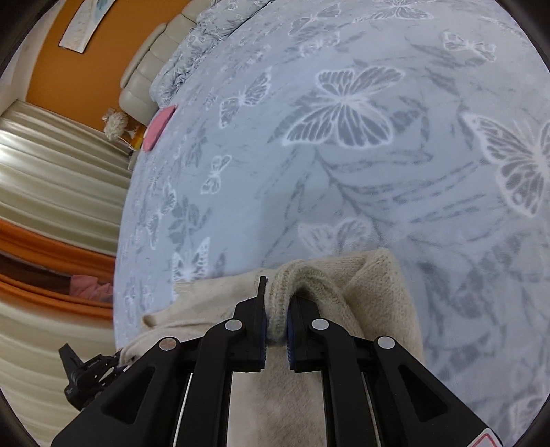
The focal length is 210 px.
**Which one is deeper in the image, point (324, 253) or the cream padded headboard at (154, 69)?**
cream padded headboard at (154, 69)

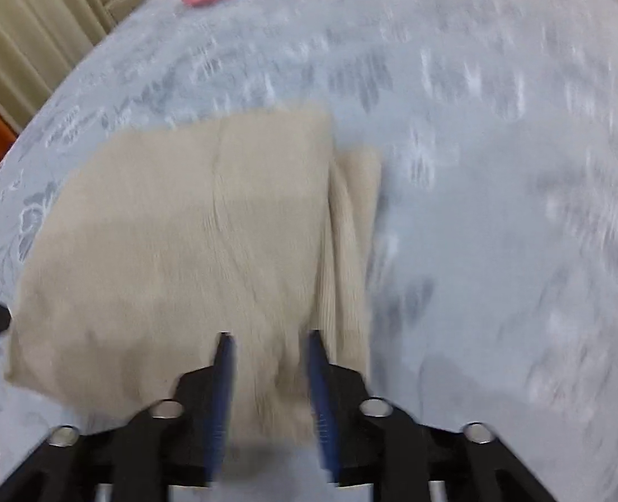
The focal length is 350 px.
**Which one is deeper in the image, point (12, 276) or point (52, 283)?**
point (12, 276)

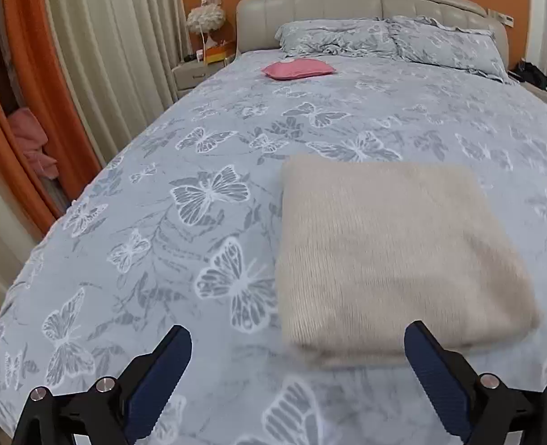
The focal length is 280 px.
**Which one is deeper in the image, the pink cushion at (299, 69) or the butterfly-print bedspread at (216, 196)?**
pink cushion

